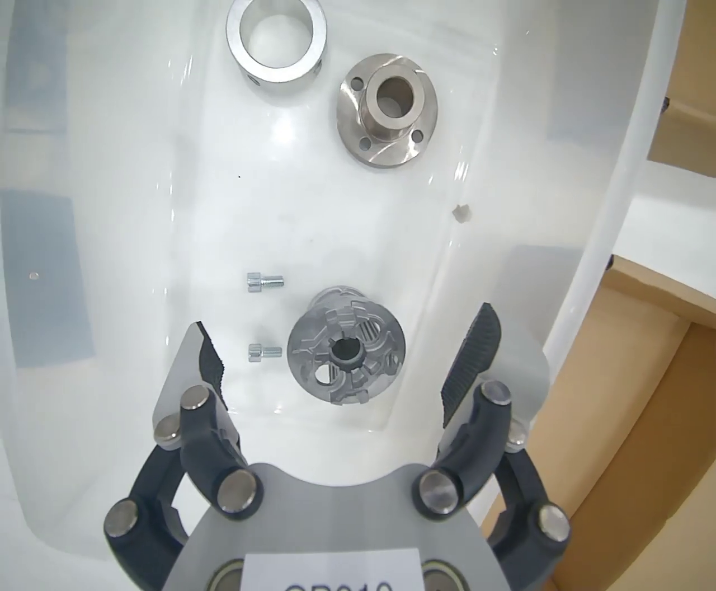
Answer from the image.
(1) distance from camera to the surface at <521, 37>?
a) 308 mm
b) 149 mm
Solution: b
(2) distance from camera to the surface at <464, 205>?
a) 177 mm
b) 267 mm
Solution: a
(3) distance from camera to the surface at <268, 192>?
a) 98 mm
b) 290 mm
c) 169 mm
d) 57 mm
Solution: c
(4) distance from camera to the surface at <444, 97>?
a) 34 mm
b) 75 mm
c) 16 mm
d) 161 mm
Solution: d
